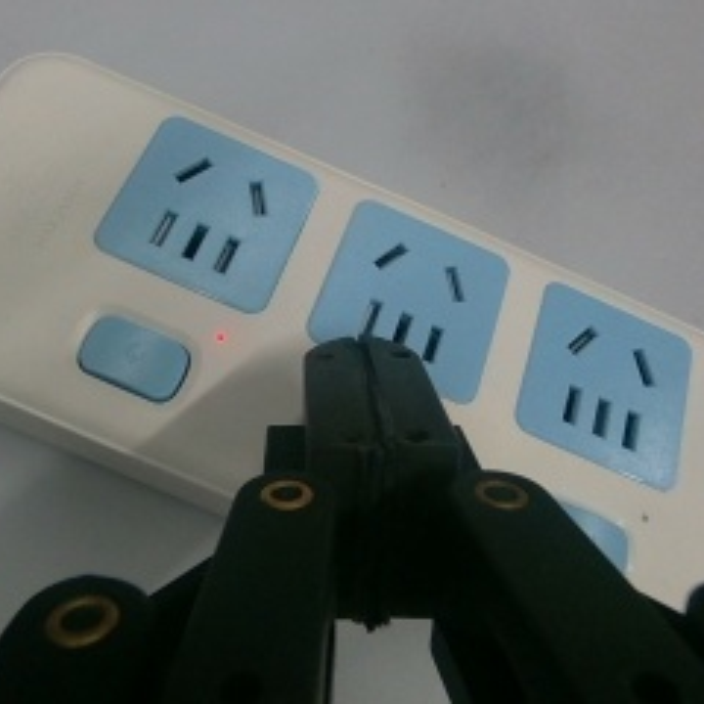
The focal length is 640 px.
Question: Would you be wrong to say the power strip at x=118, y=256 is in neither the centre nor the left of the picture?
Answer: Yes

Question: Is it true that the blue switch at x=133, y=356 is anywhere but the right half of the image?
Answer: Yes

